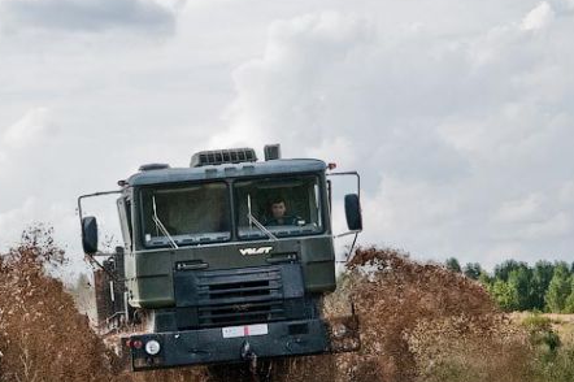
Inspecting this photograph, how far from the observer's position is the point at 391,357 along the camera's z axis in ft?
65.9

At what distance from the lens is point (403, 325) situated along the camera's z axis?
20.3 metres

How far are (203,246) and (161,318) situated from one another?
117 cm

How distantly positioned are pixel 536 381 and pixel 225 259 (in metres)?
9.06

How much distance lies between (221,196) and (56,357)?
4156 millimetres

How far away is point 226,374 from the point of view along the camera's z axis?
739 inches

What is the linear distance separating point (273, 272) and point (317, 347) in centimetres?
121

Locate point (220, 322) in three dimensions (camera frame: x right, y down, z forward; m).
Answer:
(-0.93, 1.83, 16.91)

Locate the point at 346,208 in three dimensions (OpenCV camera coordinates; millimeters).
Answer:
(818, 246, 17100)

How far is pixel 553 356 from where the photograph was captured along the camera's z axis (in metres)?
25.9

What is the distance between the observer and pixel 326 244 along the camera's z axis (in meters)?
17.3

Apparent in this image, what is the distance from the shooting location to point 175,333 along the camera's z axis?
54.4ft

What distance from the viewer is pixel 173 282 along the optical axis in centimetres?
1681

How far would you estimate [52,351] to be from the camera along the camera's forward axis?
1904cm

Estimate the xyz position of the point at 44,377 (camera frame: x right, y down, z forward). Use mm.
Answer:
(-3758, 2898, 18739)

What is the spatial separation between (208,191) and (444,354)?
663 cm

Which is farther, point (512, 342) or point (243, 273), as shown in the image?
point (512, 342)

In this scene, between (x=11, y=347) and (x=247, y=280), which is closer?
(x=247, y=280)

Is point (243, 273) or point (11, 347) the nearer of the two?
point (243, 273)

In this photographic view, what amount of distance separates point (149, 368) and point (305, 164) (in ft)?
11.7

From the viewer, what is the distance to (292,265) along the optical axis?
1713 cm
